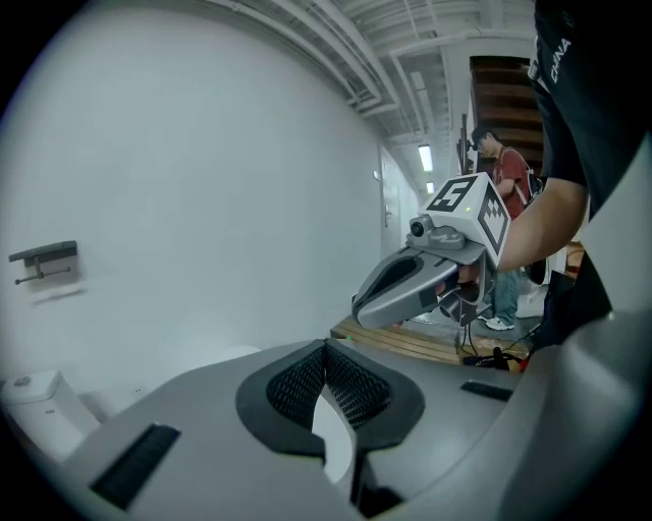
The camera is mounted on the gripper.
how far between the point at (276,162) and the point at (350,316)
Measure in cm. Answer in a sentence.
A straight line from the point at (276,162) to the point at (350,316) would be 144.4 centimetres long.
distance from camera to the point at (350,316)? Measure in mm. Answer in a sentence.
The camera is separated from the point at (350,316) by 1491 millimetres.
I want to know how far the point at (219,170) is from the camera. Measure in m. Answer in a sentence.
In this image, the depth of the point at (219,170) is roughly 0.546 metres.
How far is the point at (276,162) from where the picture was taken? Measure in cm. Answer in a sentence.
From the lens, the point at (276,162) is about 76.4 centimetres away.
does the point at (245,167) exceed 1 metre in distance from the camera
no
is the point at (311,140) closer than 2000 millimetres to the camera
yes
